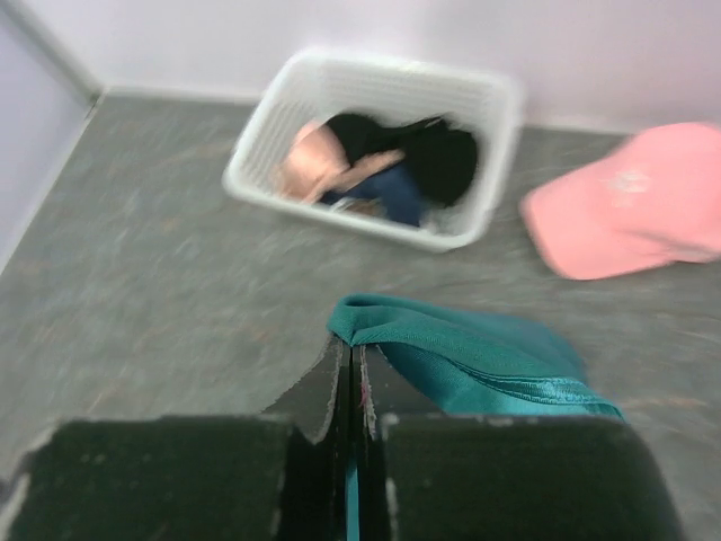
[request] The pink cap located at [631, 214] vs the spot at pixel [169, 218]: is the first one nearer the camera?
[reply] Yes.
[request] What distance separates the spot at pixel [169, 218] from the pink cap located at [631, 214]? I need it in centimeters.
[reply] Approx. 63.3 cm.
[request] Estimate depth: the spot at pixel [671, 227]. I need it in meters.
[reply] Approx. 0.480 m.
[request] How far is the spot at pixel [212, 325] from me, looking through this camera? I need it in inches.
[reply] Approx. 23.8 in.
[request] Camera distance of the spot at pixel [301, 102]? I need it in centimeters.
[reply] Approx. 65.1 cm.
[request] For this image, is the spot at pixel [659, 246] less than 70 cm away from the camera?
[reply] Yes.
